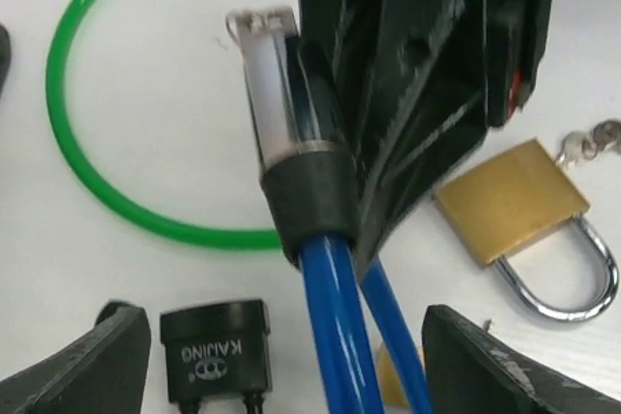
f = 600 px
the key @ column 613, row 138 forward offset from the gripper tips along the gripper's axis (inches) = 7.1
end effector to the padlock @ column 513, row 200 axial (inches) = 5.5
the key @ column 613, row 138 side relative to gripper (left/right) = right
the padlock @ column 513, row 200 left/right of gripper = right
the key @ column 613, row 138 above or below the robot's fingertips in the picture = above
